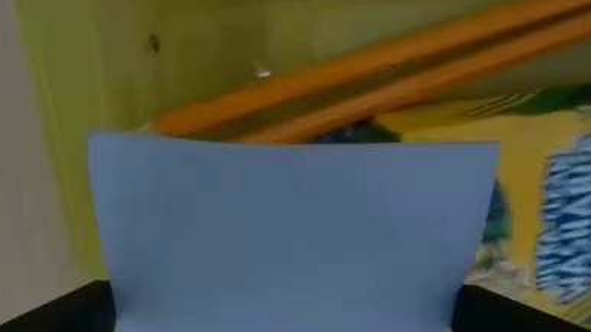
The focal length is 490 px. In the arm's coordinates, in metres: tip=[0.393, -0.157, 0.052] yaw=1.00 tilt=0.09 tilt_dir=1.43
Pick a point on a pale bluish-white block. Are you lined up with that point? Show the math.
Pale bluish-white block: at (291, 273)
Going straight down, the gripper lands at: (294, 311)
Error right in the picture ≈ -0.001 m
Error up in the picture ≈ 0.010 m
Picture right, in the arm's axes = (cos(yaw), sin(yaw)) = (cos(1.00), sin(1.00)) = (0.540, 0.841)
Picture up, in the arm's axes = (-sin(yaw), cos(yaw)) = (-0.841, 0.540)
Move = error right × picture right + error up × picture up = -0.001 × (0.540, 0.841) + 0.010 × (-0.841, 0.540) = (-0.009, 0.005) m
New position = tip + move = (0.393, -0.157) + (-0.009, 0.005) = (0.384, -0.152) m
Distance to move = √((-0.009)² + 0.005²) = 0.010 m
Lined up (within 0.02 m)? 0.010 < 0.02, so yes
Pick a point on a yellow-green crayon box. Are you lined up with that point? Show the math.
Yellow-green crayon box: at (587, 237)
Going straight down, the gripper lands at: (294, 311)
Error right in the picture ≈ 0.097 m
Error up in the picture ≈ 0.003 m
Picture right, in the arm's axes = (cos(yaw), sin(yaw)) = (cos(1.00), sin(1.00)) = (0.540, 0.841)
Picture up, in the arm's axes = (-sin(yaw), cos(yaw)) = (-0.841, 0.540)
Move = error right × picture right + error up × picture up = 0.097 × (0.540, 0.841) + 0.003 × (-0.841, 0.540) = (0.050, 0.083) m
New position = tip + move = (0.393, -0.157) + (0.050, 0.083) = (0.443, -0.074) m
Distance to move = √(0.050² + 0.083²) = 0.097 m
Lined up (within 0.02 m)? 0.097 ≥ 0.02, so no
